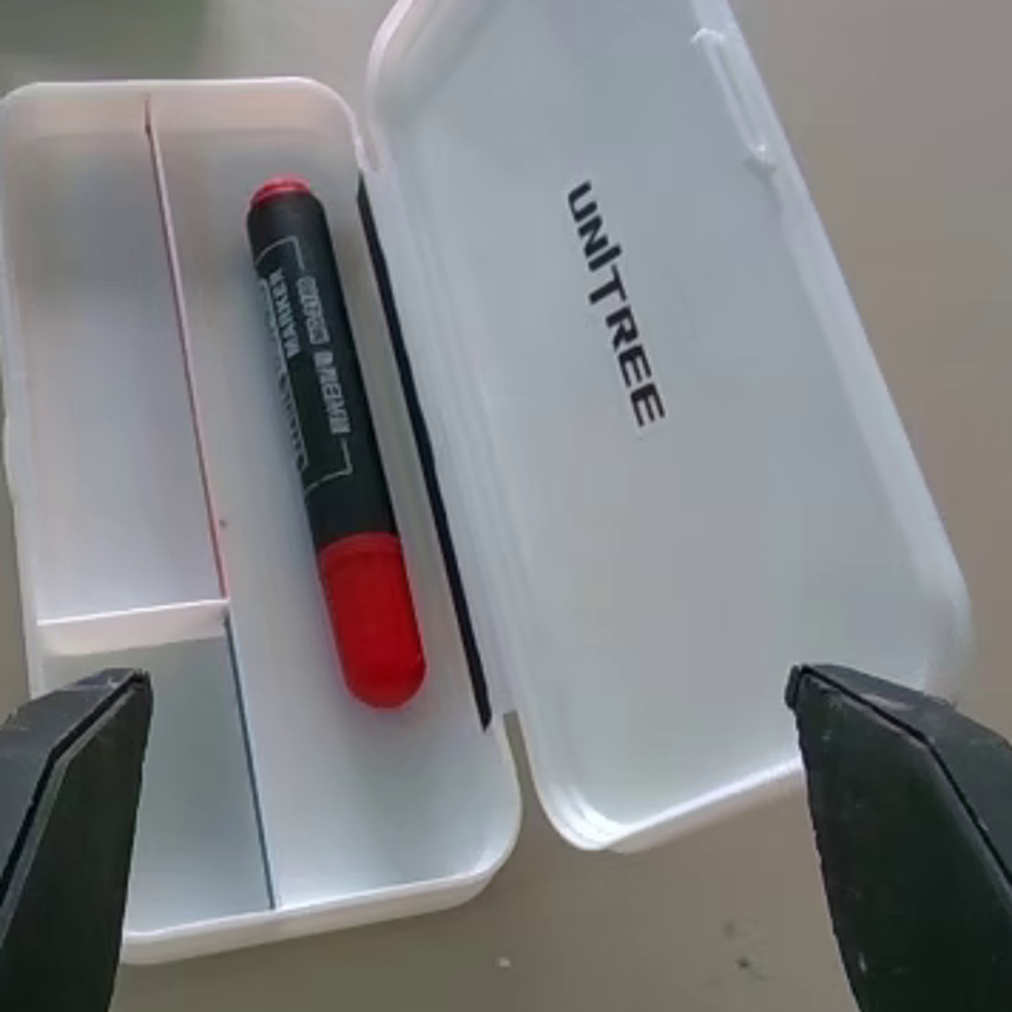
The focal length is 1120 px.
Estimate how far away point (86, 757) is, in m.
0.10
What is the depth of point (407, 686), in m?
0.22
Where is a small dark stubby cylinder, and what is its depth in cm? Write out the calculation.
Position in the image: (291, 234)
Edge pixels: (293, 453), (374, 435)
Apparent size = √((374 − 293)² + (453 − 435)²) = 83 px
Physical size ≈ 1.7 cm
Distance from the camera = focal length × physical size ÷ apparent size = 1120 × 1.7 ÷ 83 = 22.9 cm
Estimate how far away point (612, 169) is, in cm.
19.9
